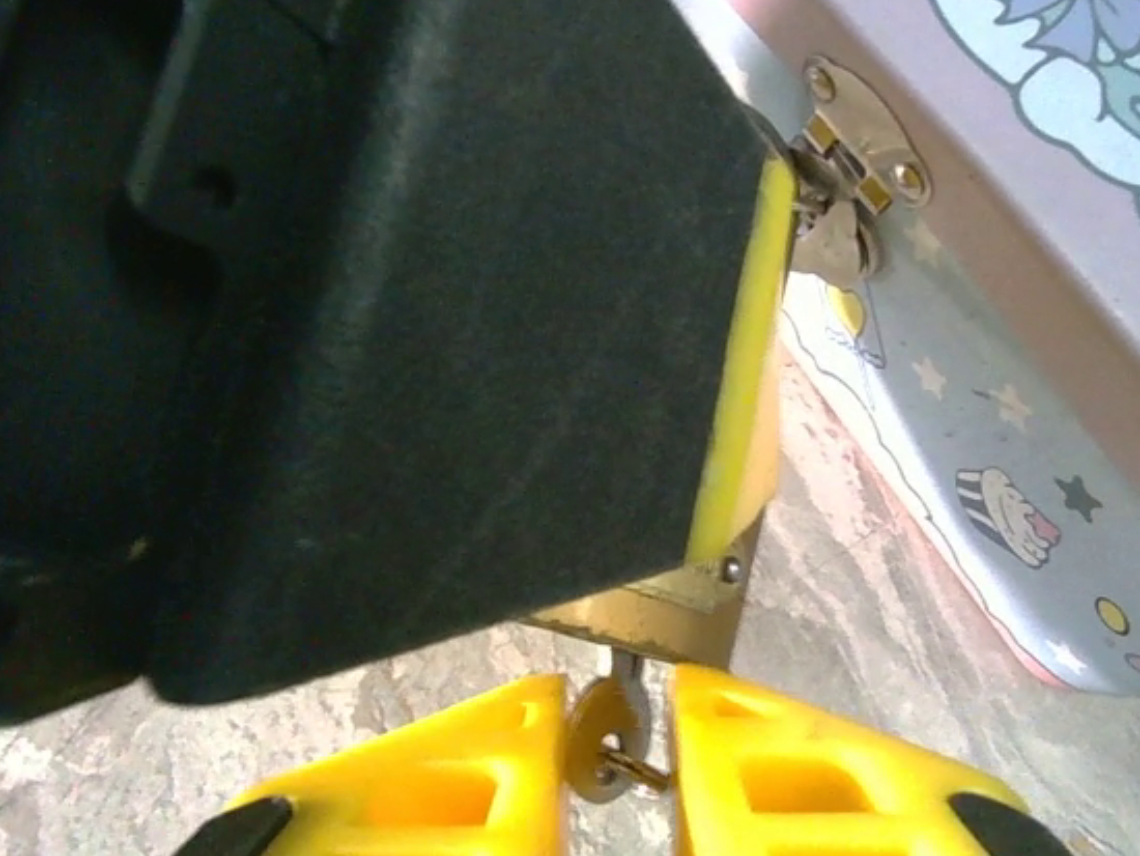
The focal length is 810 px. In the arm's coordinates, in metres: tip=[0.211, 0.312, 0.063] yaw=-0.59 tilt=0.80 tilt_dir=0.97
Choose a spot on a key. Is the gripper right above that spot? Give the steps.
Key: pixel (610, 736)
Where the gripper would land: (621, 711)
Error right in the image ≈ -0.001 m
Error up in the image ≈ -0.003 m
Image right, in the arm's axes = (cos(yaw), sin(yaw)) = (cos(-0.59), sin(-0.59)) = (0.831, -0.556)
Image up, in the arm's axes = (-sin(yaw), cos(yaw)) = (0.556, 0.831)
Move = error right × image right + error up × image up = -0.001 × (0.831, -0.556) + (-0.003) × (0.556, 0.831) = (-0.002, -0.002) m
Goal = tip + move = (0.211, 0.312) + (-0.002, -0.002) = (0.209, 0.310) m
Length of the move = √((-0.002)² + (-0.002)²) = 0.003 m
Lined up (within 0.02 m)? 0.003 < 0.02, so yes
